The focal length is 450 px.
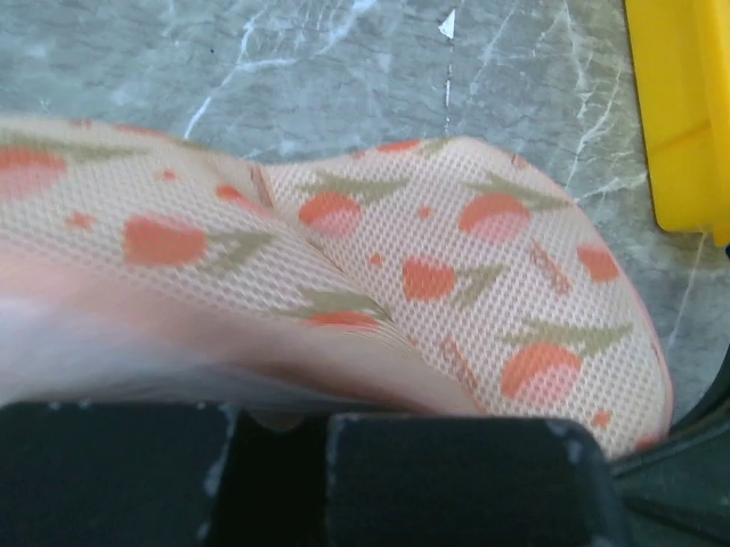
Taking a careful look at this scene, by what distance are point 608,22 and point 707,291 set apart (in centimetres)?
18.7

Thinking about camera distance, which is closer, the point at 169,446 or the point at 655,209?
the point at 169,446

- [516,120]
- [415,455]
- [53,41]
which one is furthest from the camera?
[516,120]

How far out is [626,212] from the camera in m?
0.272

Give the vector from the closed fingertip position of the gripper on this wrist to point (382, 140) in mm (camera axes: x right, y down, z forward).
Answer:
(16, -88, 81)

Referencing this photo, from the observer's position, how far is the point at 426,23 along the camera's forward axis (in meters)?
0.249

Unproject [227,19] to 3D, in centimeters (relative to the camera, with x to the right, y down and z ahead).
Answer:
(-6.6, -12.6, 21.6)

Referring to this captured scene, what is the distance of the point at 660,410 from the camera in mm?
150

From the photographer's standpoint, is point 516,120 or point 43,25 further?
point 516,120

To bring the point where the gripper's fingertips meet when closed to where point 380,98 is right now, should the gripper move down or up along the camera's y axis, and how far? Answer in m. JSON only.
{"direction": "up", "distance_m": 0.111}

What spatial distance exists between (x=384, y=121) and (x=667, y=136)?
0.568ft

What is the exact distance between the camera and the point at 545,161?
0.851ft

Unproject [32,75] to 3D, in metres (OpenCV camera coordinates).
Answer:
(-0.140, -0.085, 0.187)

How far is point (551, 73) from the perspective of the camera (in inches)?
10.66

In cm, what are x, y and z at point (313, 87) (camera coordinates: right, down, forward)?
(-2.5, -9.5, 22.4)

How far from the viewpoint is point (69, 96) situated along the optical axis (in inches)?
7.48

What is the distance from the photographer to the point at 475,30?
259 mm

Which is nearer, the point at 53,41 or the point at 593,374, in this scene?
the point at 593,374

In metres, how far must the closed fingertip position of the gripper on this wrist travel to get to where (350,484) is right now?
0.119

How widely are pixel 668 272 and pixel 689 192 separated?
2.04 inches

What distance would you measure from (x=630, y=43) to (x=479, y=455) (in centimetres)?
35.5

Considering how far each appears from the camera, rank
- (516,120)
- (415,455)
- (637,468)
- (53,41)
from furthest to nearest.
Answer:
(516,120) > (53,41) > (637,468) > (415,455)

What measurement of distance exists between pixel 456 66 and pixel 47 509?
10.62 inches

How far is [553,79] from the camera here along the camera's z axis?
0.271 meters

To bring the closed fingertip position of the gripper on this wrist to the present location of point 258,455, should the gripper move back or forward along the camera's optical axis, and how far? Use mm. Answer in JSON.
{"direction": "back", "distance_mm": 105}

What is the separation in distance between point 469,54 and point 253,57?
0.402 feet

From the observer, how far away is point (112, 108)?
19.4 centimetres
